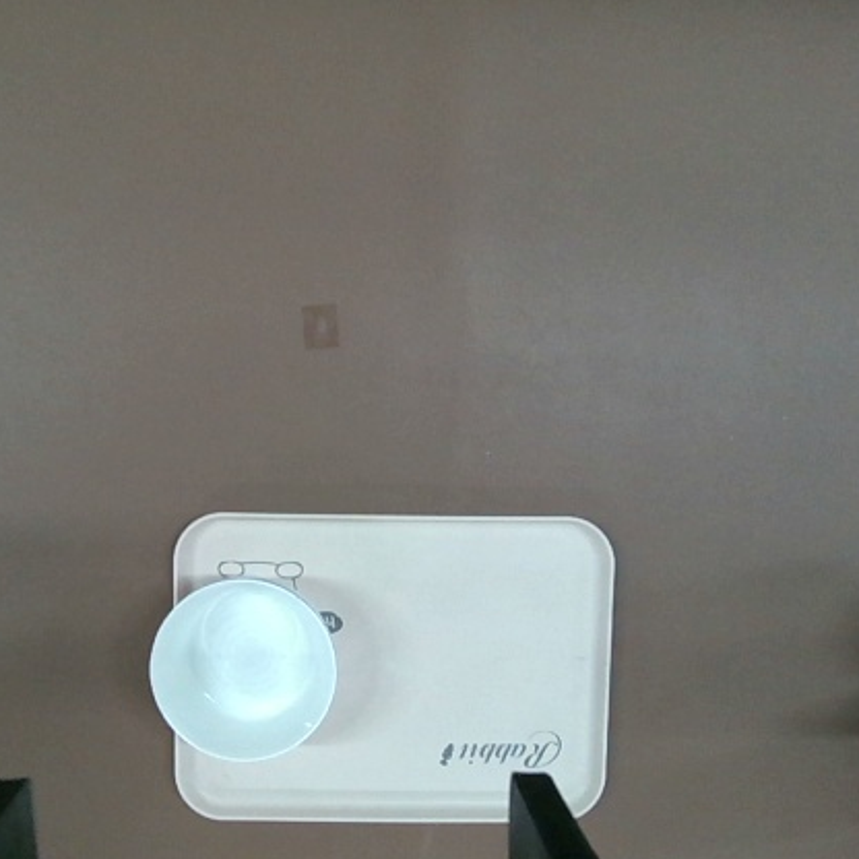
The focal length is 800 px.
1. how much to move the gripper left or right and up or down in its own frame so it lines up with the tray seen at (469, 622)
Right: 11.0 cm, down: 6.7 cm
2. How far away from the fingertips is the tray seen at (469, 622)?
Approx. 41.5 cm
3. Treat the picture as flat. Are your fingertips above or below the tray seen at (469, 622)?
Below
